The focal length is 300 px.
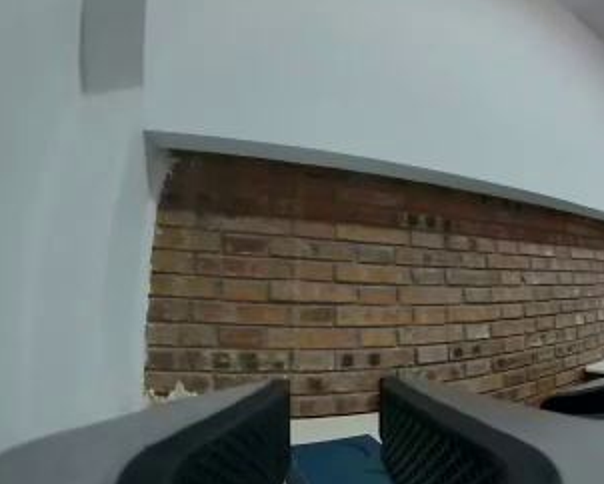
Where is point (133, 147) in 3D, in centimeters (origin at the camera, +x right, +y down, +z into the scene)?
(-36.0, -19.8, 58.6)

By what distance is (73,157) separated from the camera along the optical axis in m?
0.521

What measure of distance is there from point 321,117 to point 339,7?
1.487 ft

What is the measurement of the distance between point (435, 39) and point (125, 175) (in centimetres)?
105.8

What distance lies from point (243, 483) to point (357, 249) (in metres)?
0.776

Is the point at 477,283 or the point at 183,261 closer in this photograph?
the point at 183,261

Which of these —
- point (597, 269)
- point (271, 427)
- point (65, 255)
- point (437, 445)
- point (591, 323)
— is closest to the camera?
point (437, 445)

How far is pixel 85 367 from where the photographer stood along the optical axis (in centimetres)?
45.2

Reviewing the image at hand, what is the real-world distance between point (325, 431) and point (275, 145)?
69.2 cm

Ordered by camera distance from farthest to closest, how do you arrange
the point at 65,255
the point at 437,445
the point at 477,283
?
1. the point at 477,283
2. the point at 65,255
3. the point at 437,445

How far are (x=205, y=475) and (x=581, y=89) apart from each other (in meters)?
2.045

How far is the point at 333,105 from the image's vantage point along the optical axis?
28.72 inches

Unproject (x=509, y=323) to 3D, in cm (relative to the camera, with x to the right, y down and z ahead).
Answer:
(71.7, 29.0, 89.4)

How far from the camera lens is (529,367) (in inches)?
34.50

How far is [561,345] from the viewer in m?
0.929

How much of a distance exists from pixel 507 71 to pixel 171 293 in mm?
1419

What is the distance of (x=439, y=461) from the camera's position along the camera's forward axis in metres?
0.063

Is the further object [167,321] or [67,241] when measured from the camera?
[167,321]

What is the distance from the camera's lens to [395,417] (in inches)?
3.65

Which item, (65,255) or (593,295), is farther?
(593,295)

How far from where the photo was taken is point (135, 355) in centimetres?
63.4

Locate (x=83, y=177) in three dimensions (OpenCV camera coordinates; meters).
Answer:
(-0.430, -0.124, 0.522)

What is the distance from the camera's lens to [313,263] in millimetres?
800
